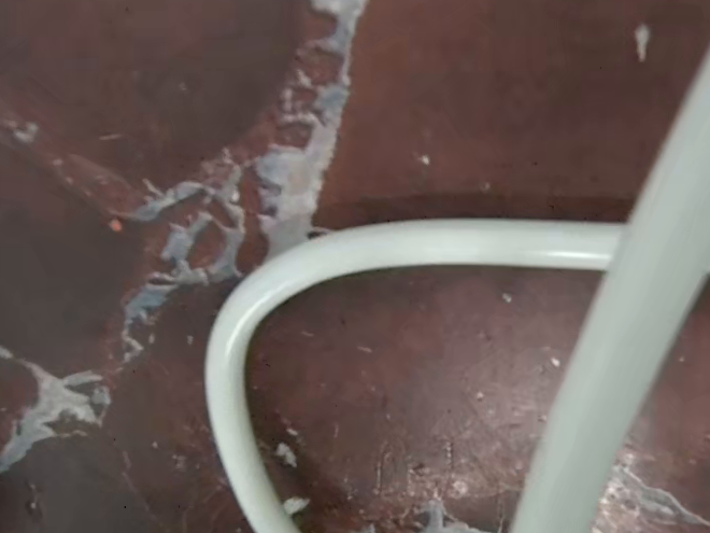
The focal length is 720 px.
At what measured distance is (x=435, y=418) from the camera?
14.8 cm

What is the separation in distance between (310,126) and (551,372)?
6.1cm

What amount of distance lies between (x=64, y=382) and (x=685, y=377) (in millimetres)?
134

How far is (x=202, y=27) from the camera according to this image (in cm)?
14.1

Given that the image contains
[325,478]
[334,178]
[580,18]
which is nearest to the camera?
[580,18]

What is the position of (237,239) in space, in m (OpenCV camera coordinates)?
(-0.021, -0.004, 0.150)

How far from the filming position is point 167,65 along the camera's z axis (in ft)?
0.47

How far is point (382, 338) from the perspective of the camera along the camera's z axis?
146 millimetres

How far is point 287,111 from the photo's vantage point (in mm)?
140

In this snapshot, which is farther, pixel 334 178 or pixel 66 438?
pixel 66 438

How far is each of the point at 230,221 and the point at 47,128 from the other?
0.04m

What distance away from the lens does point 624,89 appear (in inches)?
4.69

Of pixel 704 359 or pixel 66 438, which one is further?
pixel 66 438

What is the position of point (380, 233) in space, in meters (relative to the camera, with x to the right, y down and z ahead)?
(0.006, -0.005, 0.137)

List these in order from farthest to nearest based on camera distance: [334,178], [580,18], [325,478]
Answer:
1. [325,478]
2. [334,178]
3. [580,18]

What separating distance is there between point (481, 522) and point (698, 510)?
0.153 feet

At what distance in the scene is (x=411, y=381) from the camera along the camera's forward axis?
14.7 cm

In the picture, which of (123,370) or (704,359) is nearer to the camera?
(704,359)

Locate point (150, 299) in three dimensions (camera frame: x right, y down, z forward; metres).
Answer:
(-0.040, 0.008, 0.161)

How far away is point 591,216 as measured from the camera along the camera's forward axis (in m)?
0.13

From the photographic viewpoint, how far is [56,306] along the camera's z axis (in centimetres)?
16.9

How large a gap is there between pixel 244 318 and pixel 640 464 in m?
0.08

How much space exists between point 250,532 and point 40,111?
3.61 inches
